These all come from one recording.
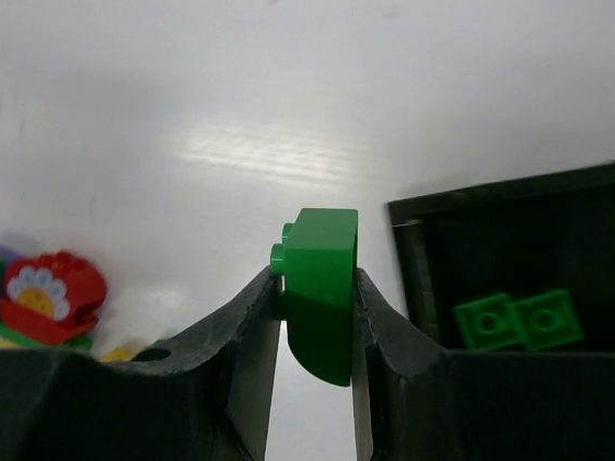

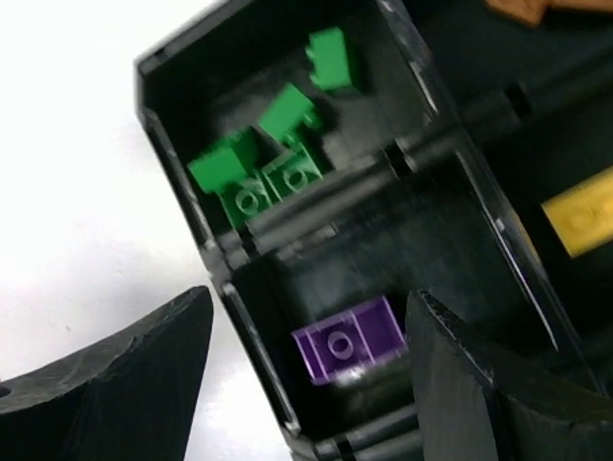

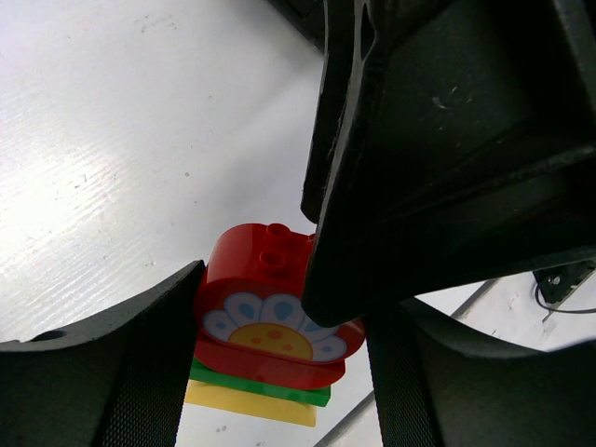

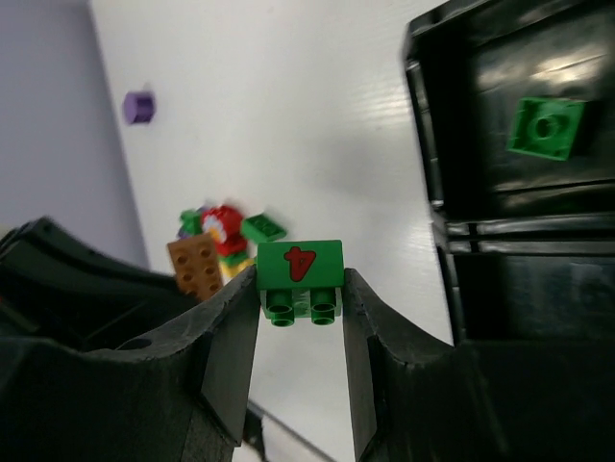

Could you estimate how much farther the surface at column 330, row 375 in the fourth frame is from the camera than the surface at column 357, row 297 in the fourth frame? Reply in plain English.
Looks like 35.4 cm.
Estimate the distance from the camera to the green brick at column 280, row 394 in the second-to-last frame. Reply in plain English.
It's roughly 15.7 cm from the lens.
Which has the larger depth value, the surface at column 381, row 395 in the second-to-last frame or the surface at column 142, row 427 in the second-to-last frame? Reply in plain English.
The surface at column 381, row 395 in the second-to-last frame is further away.
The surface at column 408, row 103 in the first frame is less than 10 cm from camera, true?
no
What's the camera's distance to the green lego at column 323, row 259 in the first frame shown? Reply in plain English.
12.5 cm, roughly.
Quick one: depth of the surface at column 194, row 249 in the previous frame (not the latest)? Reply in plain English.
29.7 cm from the camera.
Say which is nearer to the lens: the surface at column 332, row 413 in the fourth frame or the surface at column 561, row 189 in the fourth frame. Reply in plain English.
Closer: the surface at column 561, row 189 in the fourth frame
